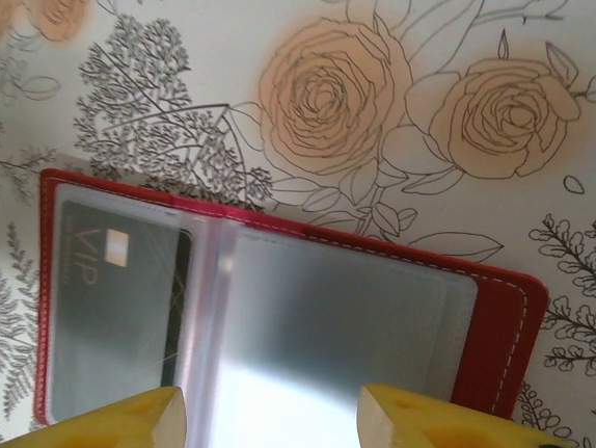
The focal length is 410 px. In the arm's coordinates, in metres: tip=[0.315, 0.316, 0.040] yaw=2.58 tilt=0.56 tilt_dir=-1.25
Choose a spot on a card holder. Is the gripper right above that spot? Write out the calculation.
Card holder: pixel (503, 323)
Where the gripper would land: (309, 366)
Error right in the picture ≈ 0.048 m
Error up in the picture ≈ 0.017 m
Picture right, in the arm's axes = (cos(yaw), sin(yaw)) = (cos(2.58), sin(2.58)) = (-0.846, 0.533)
Picture up, in the arm's axes = (-sin(yaw), cos(yaw)) = (-0.533, -0.846)
Move = error right × picture right + error up × picture up = 0.048 × (-0.846, 0.533) + 0.017 × (-0.533, -0.846) = (-0.050, 0.011) m
Target = tip + move = (0.315, 0.316) + (-0.050, 0.011) = (0.265, 0.327) m
Distance to move = √((-0.050)² + 0.011²) = 0.051 m
Lined up (within 0.02 m)? 0.051 ≥ 0.02, so no
